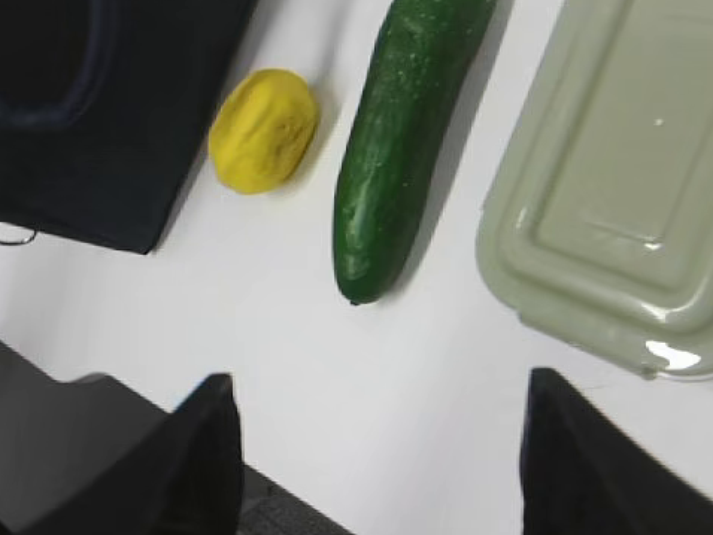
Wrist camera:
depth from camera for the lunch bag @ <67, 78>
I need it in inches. 13.4 in
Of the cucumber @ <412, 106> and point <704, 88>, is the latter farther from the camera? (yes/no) no
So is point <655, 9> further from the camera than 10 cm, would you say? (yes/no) yes
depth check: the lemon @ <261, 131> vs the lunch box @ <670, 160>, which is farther the lemon
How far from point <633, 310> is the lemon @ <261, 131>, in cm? 21.8 cm
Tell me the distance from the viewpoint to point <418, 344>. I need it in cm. 34.5 cm
